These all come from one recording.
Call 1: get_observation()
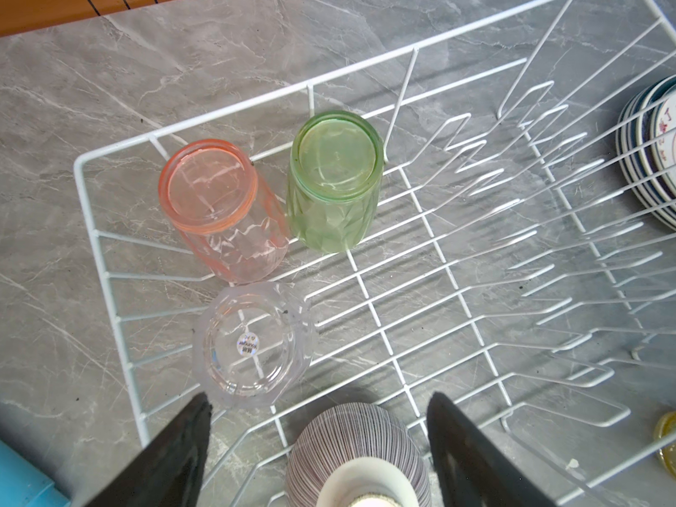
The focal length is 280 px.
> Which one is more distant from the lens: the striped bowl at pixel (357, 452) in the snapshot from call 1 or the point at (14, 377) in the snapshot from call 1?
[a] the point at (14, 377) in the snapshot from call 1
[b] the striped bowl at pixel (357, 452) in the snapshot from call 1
a
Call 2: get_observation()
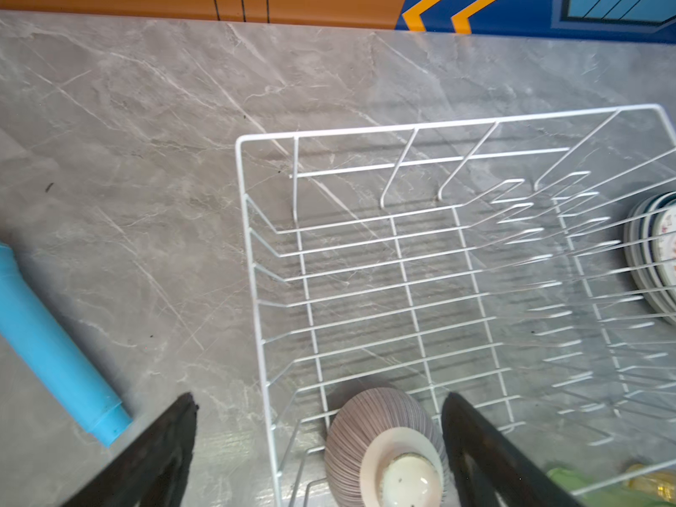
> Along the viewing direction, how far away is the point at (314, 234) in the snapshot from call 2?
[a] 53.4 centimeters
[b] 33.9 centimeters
b
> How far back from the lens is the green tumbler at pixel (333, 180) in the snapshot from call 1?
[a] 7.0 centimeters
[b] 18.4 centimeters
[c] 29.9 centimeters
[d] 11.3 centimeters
b
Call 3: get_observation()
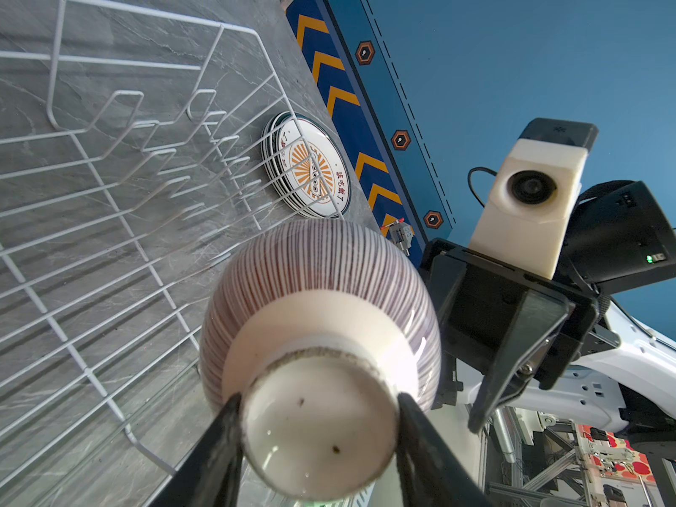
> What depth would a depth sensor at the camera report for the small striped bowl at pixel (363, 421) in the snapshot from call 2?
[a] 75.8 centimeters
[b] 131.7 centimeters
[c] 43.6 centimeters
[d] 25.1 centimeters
d
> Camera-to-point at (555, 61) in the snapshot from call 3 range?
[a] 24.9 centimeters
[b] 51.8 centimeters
b
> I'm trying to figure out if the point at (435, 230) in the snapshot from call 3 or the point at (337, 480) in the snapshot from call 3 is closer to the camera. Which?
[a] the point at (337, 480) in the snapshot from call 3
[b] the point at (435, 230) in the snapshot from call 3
a
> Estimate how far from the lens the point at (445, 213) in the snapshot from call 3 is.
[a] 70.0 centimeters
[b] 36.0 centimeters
a
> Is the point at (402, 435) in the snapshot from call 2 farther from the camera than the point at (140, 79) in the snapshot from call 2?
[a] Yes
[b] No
b
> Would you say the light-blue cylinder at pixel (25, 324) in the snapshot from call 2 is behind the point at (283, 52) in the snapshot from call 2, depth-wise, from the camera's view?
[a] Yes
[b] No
b
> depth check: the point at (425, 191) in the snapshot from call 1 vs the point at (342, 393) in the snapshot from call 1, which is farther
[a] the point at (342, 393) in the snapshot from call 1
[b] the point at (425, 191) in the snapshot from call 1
b
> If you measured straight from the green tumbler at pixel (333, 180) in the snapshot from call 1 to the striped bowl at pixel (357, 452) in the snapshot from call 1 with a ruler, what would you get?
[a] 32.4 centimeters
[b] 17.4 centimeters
b
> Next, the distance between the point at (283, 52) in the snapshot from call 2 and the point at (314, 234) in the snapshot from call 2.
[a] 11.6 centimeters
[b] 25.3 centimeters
b
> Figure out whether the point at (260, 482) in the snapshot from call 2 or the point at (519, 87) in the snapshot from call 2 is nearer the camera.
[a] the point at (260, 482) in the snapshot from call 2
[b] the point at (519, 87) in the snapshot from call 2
a
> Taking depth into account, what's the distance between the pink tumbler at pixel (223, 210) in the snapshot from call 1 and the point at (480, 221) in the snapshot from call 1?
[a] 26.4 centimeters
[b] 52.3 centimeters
a
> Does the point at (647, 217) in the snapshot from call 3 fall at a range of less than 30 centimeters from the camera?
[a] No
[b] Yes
b
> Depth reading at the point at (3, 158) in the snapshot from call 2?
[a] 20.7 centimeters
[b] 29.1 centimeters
b
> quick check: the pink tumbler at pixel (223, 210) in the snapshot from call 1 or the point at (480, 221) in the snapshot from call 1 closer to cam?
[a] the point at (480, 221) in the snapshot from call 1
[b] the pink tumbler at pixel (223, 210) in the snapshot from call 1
b
